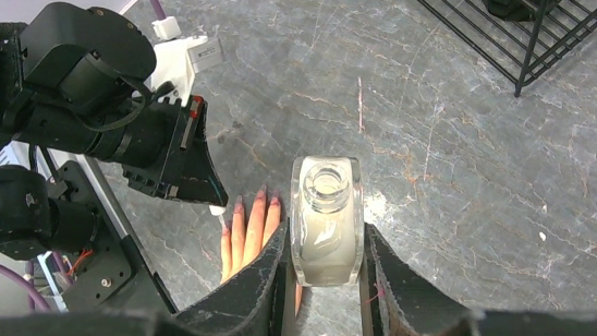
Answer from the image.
**I'm curious how wide the bottle at (327, 216) is. I need it in mm. Reply in plain English.**
The span of the bottle at (327, 216) from edge to edge is 22 mm.

**What is the real-world size of the bottle at (327, 216) at its longest in mm? Reply in plain English.**
At full length, the bottle at (327, 216) measures close to 39 mm.

